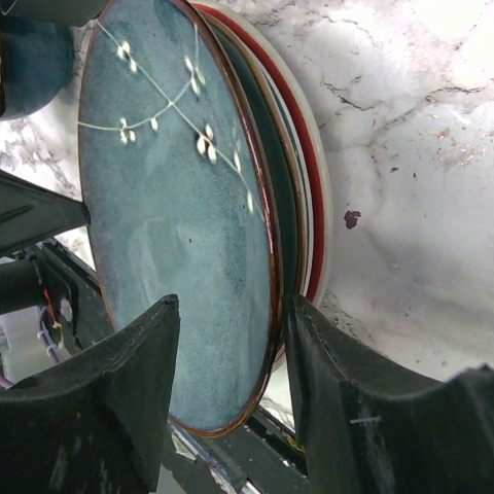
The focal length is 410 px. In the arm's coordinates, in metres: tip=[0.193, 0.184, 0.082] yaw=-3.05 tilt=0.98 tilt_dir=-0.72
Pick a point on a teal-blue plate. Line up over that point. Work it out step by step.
Teal-blue plate: at (176, 184)
Spot straight below the gripper: (341, 266)
Error right in the image ~ -0.073 m
Error up in the image ~ 0.039 m
Image right, in the arm's axes = (cos(yaw), sin(yaw)) = (cos(-3.05), sin(-3.05)) = (-0.996, -0.091)
Image up, in the arm's axes = (-sin(yaw), cos(yaw)) = (0.091, -0.996)
Move = error right * image right + error up * image up = -0.073 * (-0.996, -0.091) + 0.039 * (0.091, -0.996) = (0.076, -0.032) m
Goal = tip + move = (0.193, 0.184) + (0.076, -0.032) = (0.269, 0.152) m
Length of the move = sqrt(0.076**2 + (-0.032)**2) = 0.082 m
Lined up before moving (within 0.02 m)? 0.082 >= 0.02, so no
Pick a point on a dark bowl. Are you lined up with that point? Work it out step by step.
Dark bowl: at (15, 59)
Spot straight below the gripper: (341, 266)
Error right in the image ~ -0.248 m
Error up in the image ~ 0.129 m
Image right, in the arm's axes = (cos(yaw), sin(yaw)) = (cos(-3.05), sin(-3.05)) = (-0.996, -0.091)
Image up, in the arm's axes = (-sin(yaw), cos(yaw)) = (0.091, -0.996)
Move = error right * image right + error up * image up = -0.248 * (-0.996, -0.091) + 0.129 * (0.091, -0.996) = (0.259, -0.106) m
Goal = tip + move = (0.193, 0.184) + (0.259, -0.106) = (0.452, 0.078) m
Length of the move = sqrt(0.259**2 + (-0.106)**2) = 0.280 m
Lined up (within 0.02 m)? 0.280 >= 0.02, so no
